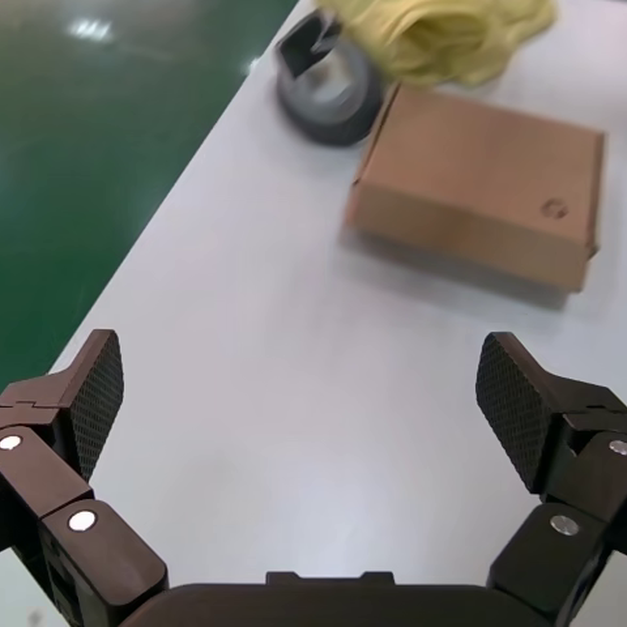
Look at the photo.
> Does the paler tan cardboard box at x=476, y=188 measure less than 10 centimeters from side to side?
no
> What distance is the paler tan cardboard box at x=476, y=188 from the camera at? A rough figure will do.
0.50 meters
